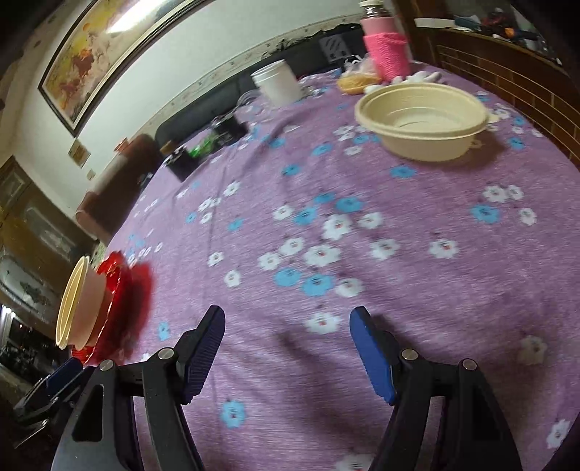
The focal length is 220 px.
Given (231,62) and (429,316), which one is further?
(231,62)

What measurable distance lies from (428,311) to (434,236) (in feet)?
0.189

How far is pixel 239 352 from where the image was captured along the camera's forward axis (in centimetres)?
15.3

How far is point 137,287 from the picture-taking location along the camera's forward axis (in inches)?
11.00

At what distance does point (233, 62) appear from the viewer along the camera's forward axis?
115.8 cm

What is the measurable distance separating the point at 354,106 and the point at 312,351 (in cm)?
35.6

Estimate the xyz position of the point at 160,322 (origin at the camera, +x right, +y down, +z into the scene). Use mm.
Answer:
(-143, 82, 213)

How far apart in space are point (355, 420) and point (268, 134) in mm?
374

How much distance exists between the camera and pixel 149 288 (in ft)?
0.860

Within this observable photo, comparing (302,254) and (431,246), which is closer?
(431,246)

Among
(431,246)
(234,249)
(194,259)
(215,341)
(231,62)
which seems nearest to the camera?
(215,341)

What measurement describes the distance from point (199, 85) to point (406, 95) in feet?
5.666

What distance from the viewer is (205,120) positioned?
1.298 meters

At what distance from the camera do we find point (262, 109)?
0.476 m

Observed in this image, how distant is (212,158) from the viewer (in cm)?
41.9

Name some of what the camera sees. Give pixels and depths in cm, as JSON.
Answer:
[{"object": "lone cream bowl", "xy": [422, 120], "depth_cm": 20.5}]

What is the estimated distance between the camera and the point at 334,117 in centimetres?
29.7

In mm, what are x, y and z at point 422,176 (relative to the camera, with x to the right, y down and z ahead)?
(125, -67, 168)
